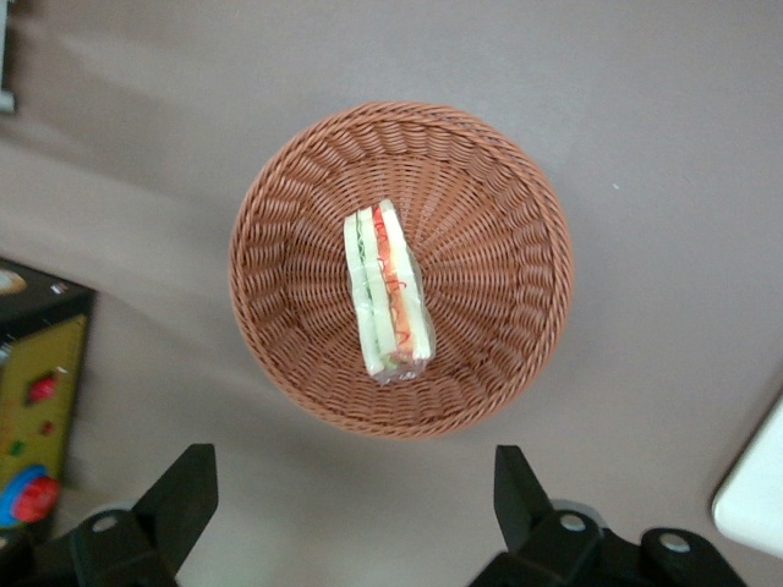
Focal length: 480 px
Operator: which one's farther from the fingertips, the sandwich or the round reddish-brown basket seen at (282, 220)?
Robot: the round reddish-brown basket
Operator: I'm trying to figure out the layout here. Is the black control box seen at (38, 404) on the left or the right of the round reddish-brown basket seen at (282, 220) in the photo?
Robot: left
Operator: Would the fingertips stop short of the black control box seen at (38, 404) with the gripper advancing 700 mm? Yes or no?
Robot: no
